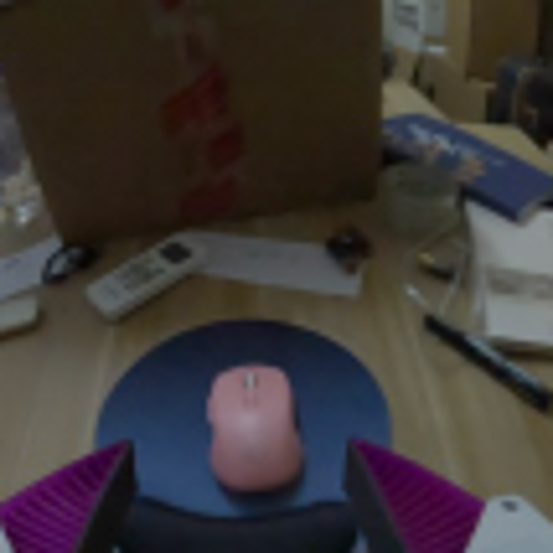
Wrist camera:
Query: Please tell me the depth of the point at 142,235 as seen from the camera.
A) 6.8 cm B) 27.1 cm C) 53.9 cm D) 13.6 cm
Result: C
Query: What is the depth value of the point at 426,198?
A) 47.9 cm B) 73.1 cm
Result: A
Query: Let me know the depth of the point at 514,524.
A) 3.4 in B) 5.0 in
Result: A
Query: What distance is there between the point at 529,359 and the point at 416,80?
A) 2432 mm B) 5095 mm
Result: A
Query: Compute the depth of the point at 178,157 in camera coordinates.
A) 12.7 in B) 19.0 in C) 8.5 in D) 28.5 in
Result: B
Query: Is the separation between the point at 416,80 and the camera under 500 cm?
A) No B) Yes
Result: B
